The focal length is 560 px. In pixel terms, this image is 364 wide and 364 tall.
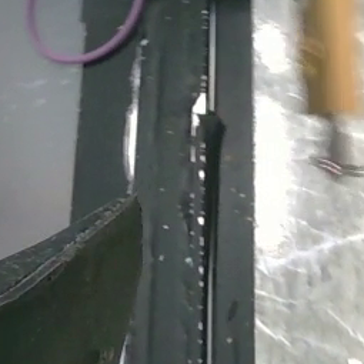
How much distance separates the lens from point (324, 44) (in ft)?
0.414

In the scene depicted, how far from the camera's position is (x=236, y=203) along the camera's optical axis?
1.487 feet

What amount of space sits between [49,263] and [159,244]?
1.186ft

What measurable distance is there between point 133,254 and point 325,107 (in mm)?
59

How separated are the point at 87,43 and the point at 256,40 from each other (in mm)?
160

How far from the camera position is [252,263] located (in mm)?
436

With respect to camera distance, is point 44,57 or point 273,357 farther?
point 44,57

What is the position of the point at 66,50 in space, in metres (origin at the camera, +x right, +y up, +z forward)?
(-0.106, 0.123, 0.544)

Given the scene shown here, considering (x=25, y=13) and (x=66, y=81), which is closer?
(x=66, y=81)

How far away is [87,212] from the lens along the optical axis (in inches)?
19.34

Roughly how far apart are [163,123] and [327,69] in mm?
366

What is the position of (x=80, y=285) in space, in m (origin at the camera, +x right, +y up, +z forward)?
(-0.018, -0.019, 0.109)

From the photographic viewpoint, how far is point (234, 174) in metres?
0.460

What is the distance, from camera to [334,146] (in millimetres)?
428

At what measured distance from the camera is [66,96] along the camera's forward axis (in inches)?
20.87

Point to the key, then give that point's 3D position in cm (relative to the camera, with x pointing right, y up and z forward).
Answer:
[334,157], at (11.9, 1.9, 42.6)

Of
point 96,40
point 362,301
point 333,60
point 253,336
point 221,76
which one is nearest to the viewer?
point 333,60

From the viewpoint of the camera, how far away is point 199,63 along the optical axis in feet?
1.616
